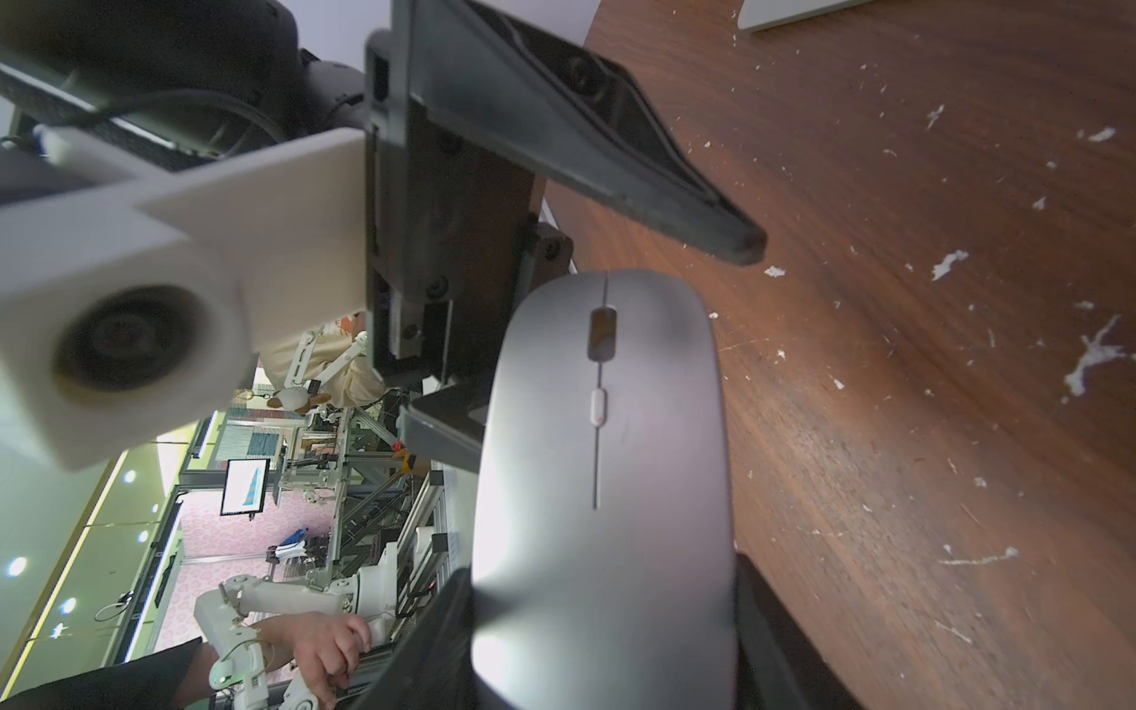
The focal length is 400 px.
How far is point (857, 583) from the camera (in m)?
0.183
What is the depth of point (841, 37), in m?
0.222
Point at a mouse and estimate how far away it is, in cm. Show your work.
Pixel: (601, 568)
Opposite edges: (478, 490), (729, 490)
Size in pixels = 729 - 478 = 251 px
Actual size ≈ 5.3 cm
Depth = focal length * actual size / size in pixels = 400 * 5.3 / 251 = 8.4 cm
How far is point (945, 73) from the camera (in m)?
0.180
